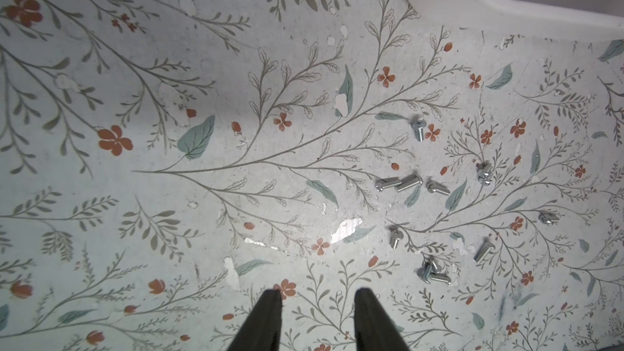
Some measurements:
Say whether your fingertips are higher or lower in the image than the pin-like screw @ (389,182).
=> In the image, the fingertips appear lower than the pin-like screw @ (389,182).
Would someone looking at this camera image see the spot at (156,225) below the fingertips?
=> No.
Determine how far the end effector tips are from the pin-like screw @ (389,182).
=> 12.4 centimetres, roughly.
